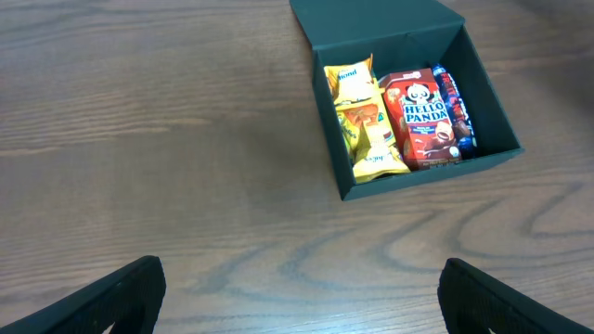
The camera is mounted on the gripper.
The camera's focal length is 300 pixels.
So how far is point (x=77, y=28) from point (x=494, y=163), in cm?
64.7 cm

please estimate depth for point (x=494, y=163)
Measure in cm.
35.6 cm

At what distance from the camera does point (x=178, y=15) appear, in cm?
49.1 cm

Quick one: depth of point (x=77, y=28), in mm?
486 mm

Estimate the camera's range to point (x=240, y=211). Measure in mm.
393 mm

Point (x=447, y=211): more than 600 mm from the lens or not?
no

